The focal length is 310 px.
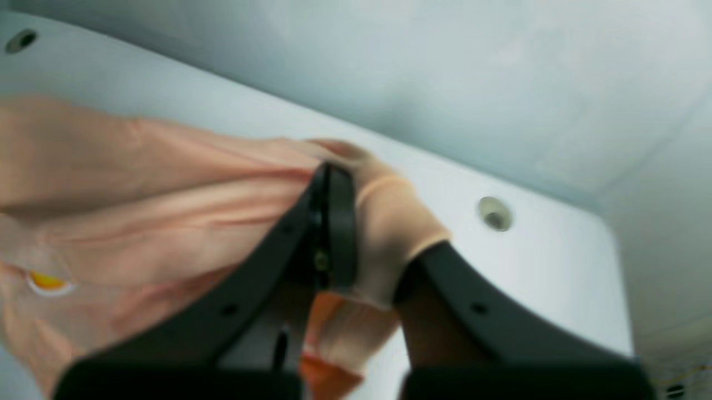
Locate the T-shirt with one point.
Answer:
(167, 210)

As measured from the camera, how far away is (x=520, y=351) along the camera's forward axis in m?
0.049

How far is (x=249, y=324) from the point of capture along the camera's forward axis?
5.6 centimetres

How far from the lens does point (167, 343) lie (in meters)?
0.050
